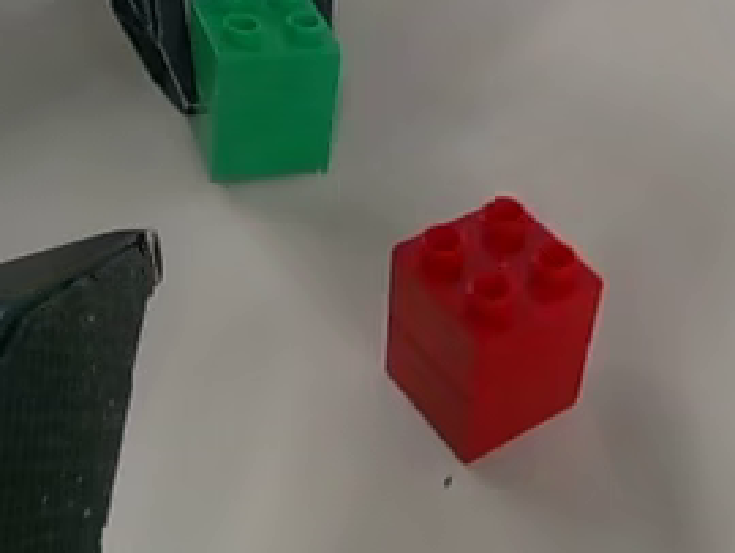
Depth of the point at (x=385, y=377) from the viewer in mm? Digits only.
244
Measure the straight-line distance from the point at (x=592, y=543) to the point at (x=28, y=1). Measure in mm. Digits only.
245
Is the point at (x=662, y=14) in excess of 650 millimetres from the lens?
no
